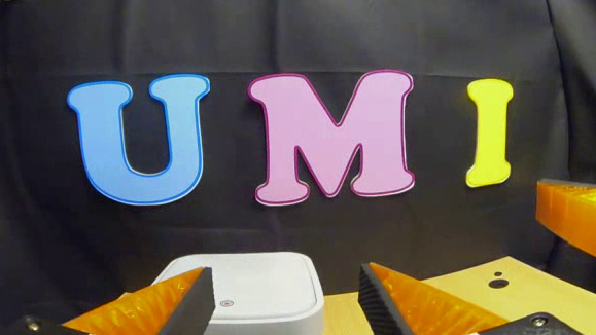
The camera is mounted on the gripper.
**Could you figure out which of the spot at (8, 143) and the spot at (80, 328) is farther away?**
spot at (8, 143)

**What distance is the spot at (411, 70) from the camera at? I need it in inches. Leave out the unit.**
27.2

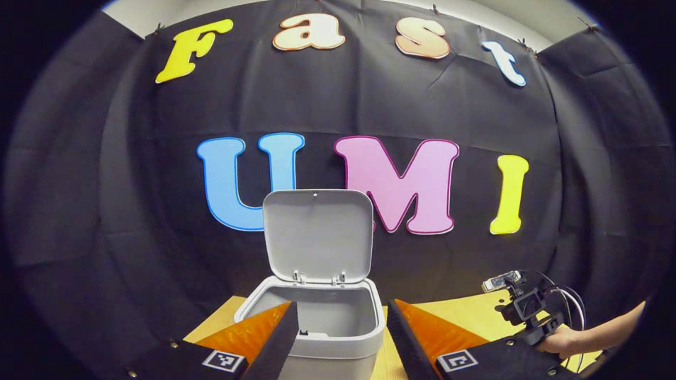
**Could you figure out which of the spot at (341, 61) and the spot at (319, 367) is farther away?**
spot at (341, 61)

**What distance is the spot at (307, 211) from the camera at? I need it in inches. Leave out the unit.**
15.4

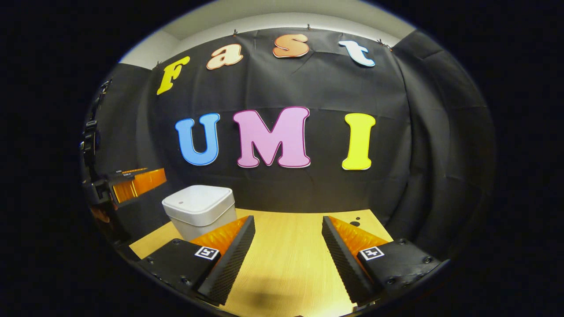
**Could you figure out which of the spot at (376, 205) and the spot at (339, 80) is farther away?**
spot at (376, 205)

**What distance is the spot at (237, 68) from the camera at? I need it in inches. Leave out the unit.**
21.4

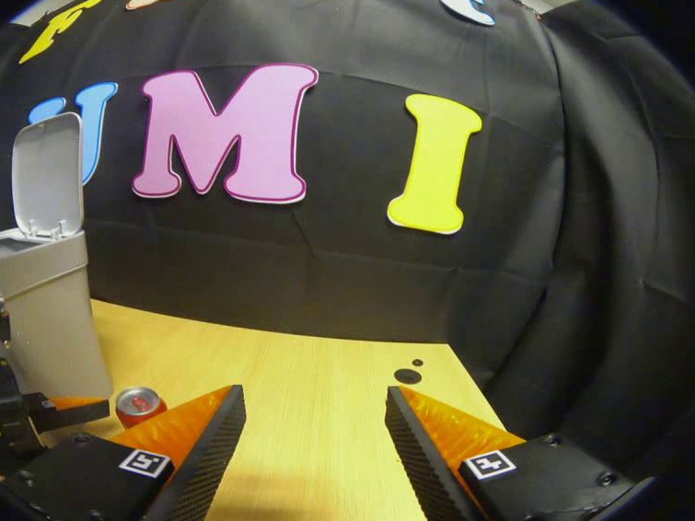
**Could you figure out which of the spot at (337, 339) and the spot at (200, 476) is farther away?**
spot at (337, 339)

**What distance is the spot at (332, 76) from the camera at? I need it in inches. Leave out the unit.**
17.2

